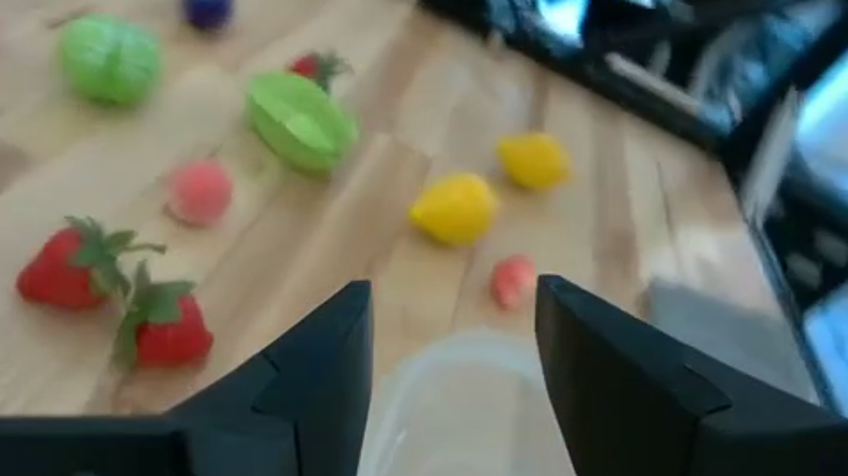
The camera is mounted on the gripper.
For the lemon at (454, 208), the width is 0.045 m.
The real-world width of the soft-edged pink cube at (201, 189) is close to 0.029 m.
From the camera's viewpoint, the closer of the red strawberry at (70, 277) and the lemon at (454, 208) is the red strawberry.
